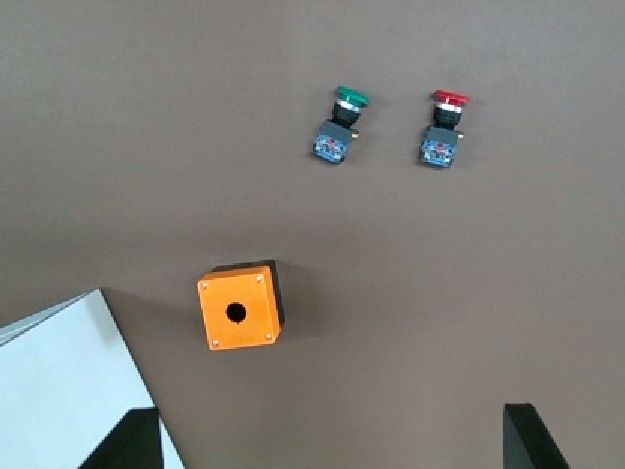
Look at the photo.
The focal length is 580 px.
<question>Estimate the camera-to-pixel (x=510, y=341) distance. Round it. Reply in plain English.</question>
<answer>Seen from the camera, pixel (x=510, y=341) lies at a depth of 66cm.</answer>
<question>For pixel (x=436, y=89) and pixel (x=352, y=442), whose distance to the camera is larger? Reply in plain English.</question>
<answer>For pixel (x=436, y=89) versus pixel (x=352, y=442), the deeper object is pixel (x=352, y=442).</answer>
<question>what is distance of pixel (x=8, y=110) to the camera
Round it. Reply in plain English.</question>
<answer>Seen from the camera, pixel (x=8, y=110) lies at a depth of 69cm.</answer>
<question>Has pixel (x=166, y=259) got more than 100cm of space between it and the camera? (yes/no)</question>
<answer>no</answer>
